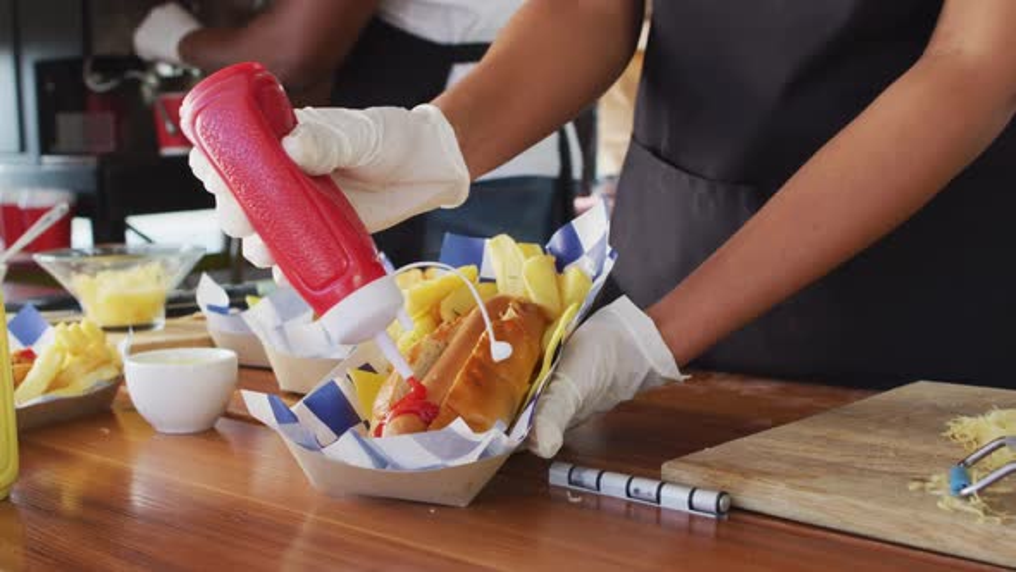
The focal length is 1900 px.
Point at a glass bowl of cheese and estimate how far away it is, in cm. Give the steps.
Position in the image: (121, 281)
Opposite edges: (35, 259), (179, 281)
Span in pixels = √((179 - 35)² + (281 - 259)²) = 146 px
Real span ≈ 12.1 cm
Depth = focal length · real span / span in pixels = 1900 · 12.1 / 146 = 157.5 cm
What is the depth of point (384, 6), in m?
2.015
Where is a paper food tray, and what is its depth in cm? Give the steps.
Position in the image: (422, 452)
Opposite edges: (315, 486), (612, 252)
Span in pixels = √((612 - 315)² + (486 - 252)²) = 378 px
Real span ≈ 20.6 cm
Depth = focal length · real span / span in pixels = 1900 · 20.6 / 378 = 103.5 cm
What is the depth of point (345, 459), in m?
1.029
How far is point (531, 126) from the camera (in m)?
1.426
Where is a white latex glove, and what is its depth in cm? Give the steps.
Position in the image: (360, 167)
Opposite edges: (212, 192), (457, 150)
Span in pixels = √((457 - 212)² + (192 - 150)²) = 249 px
Real span ≈ 15.7 cm
Depth = focal length · real span / span in pixels = 1900 · 15.7 / 249 = 119.8 cm
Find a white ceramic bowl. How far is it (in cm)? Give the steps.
Position in the image: (181, 386)
Opposite edges: (128, 390), (235, 383)
Span in pixels = √((235 - 128)² + (390 - 383)²) = 107 px
Real span ≈ 6.7 cm
Depth = focal length · real span / span in pixels = 1900 · 6.7 / 107 = 119.0 cm
